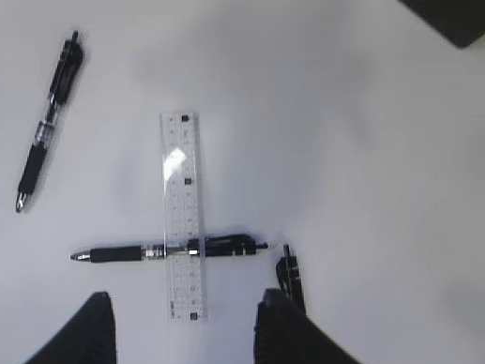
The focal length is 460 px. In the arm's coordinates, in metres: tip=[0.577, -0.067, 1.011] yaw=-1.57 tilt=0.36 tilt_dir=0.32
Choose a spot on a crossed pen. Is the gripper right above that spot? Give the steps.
Crossed pen: pixel (166, 250)
Going straight down, the gripper lands at: (212, 215)
Gap right in the picture ≈ -0.034 m
Gap up in the picture ≈ -0.026 m
Picture right, in the arm's axes = (cos(yaw), sin(yaw)) = (cos(-1.57), sin(-1.57)) = (0.001, -1.000)
Picture up, in the arm's axes = (-sin(yaw), cos(yaw)) = (1.000, 0.001)
Move = gap right × picture right + gap up × picture up = -0.034 × (0.001, -1.000) + (-0.026) × (1.000, 0.001) = (-0.026, 0.034) m
New position = tip + move = (0.577, -0.067) + (-0.026, 0.034) = (0.551, -0.033) m
Length of the move = √((-0.026)² + 0.034²) = 0.043 m
Lined up (within 0.02 m)? 0.043 ≥ 0.02, so no
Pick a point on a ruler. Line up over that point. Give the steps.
Ruler: pixel (183, 216)
Going straight down, the gripper lands at: (212, 215)
Gap right in the picture ≈ -0.021 m
Gap up in the picture ≈ -0.001 m
Picture right, in the arm's axes = (cos(yaw), sin(yaw)) = (cos(-1.57), sin(-1.57)) = (0.001, -1.000)
Picture up, in the arm's axes = (-sin(yaw), cos(yaw)) = (1.000, 0.001)
Move = gap right × picture right + gap up × picture up = -0.021 × (0.001, -1.000) + (-0.001) × (1.000, 0.001) = (-0.001, 0.021) m
New position = tip + move = (0.577, -0.067) + (-0.001, 0.021) = (0.576, -0.046) m
Length of the move = √((-0.001)² + 0.021²) = 0.021 m
Lined up to begin with (within 0.02 m)? 0.021 ≥ 0.02, so no
